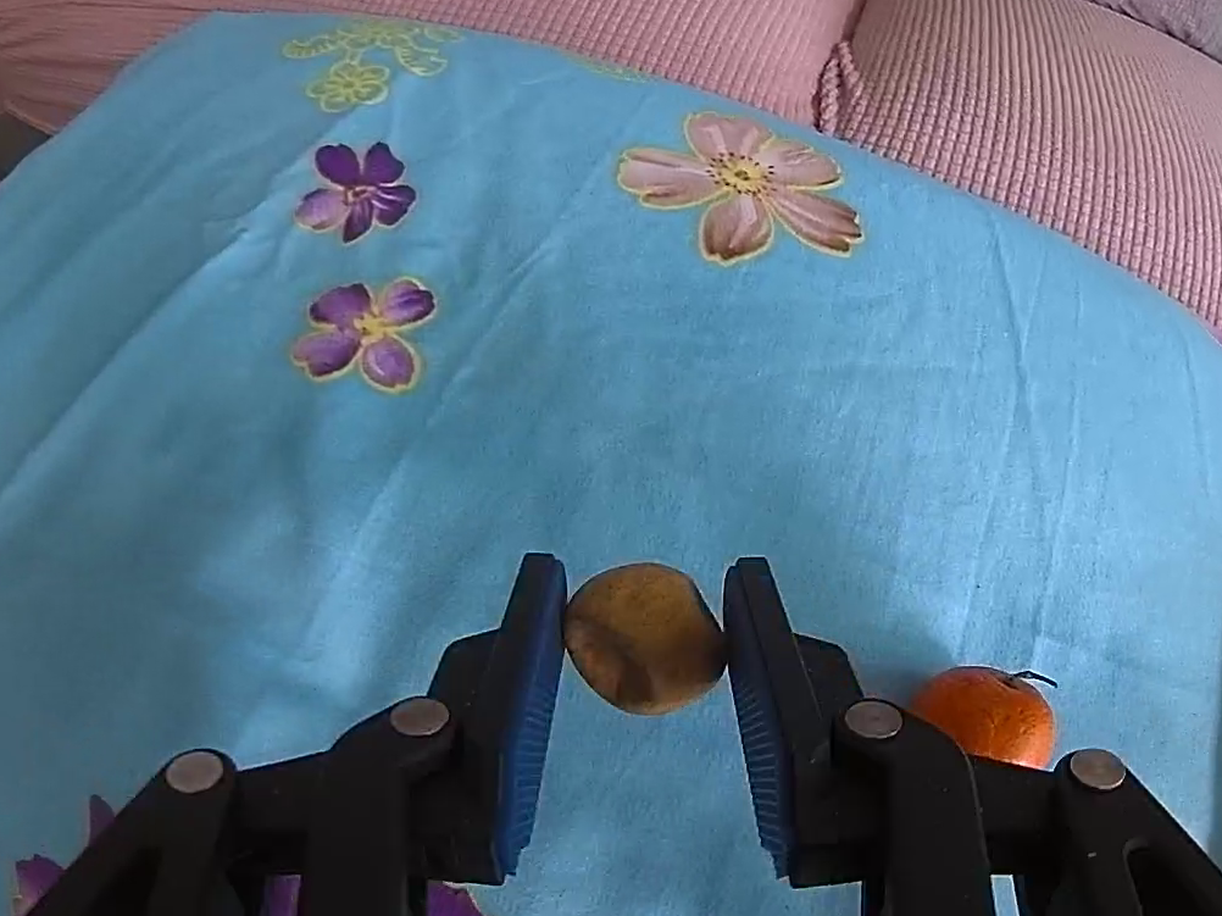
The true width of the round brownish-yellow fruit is 2.3 centimetres.
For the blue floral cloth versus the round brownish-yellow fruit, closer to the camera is the round brownish-yellow fruit.
